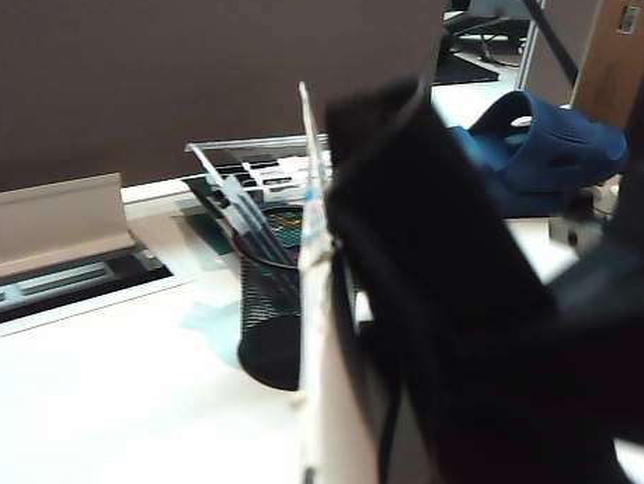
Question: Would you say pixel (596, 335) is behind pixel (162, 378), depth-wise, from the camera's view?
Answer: nope

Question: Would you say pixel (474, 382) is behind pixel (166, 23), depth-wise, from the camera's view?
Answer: nope

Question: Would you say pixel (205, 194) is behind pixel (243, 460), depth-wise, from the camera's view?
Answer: yep

